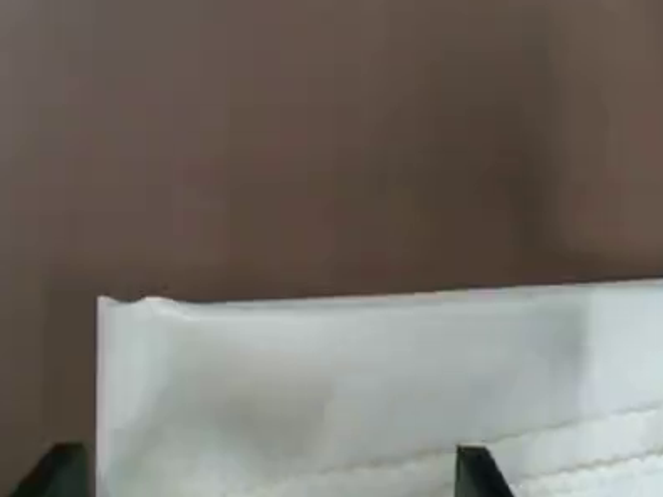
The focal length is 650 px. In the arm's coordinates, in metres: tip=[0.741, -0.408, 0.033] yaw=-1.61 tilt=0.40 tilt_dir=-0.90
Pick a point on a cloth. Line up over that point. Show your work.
Cloth: pixel (660, 415)
Going straight down, the gripper lands at: (257, 445)
Error right in the image ≈ 0.136 m
Error up in the image ≈ 0.003 m
Image right, in the arm's axes = (cos(yaw), sin(yaw)) = (cos(-1.61), sin(-1.61)) = (-0.039, -0.999)
Image up, in the arm's axes = (-sin(yaw), cos(yaw)) = (0.999, -0.039)
Move = error right * image right + error up * image up = 0.136 * (-0.039, -0.999) + 0.003 * (0.999, -0.039) = (-0.002, -0.136) m
Goal = tip + move = (0.741, -0.408) + (-0.002, -0.136) = (0.739, -0.544) m
Distance to move = sqrt((-0.002)^2 + (-0.136)^2) = 0.136 m
Lined up before the move (within 0.02 m)? 0.136 >= 0.02, so no
